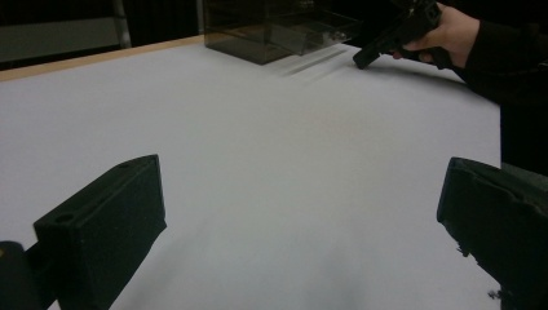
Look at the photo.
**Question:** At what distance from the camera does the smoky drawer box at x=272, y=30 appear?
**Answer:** About 43.1 centimetres.

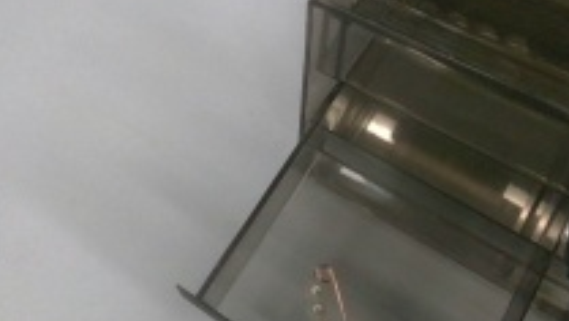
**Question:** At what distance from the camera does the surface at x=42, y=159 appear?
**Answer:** About 24.0 centimetres.

